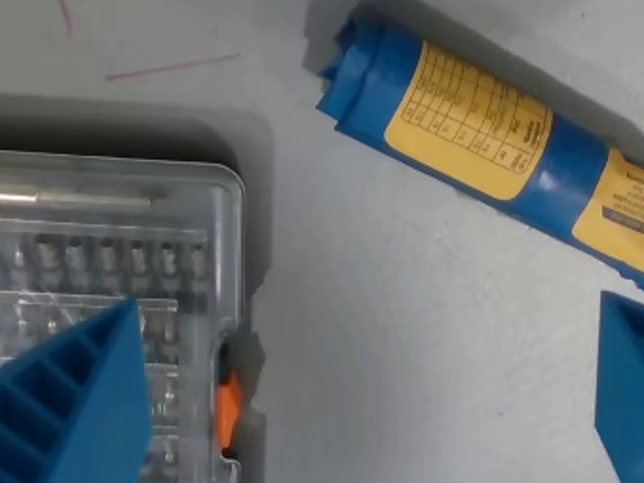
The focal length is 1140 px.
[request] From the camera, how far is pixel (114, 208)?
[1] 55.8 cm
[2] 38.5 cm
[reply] 2
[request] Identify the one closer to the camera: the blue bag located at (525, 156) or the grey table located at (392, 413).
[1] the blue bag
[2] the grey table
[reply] 1
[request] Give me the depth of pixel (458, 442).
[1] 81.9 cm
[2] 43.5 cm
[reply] 2
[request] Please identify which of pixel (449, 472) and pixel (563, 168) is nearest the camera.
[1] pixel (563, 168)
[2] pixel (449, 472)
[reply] 1
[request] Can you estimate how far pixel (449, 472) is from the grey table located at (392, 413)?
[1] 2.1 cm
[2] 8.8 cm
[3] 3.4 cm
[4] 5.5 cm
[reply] 3
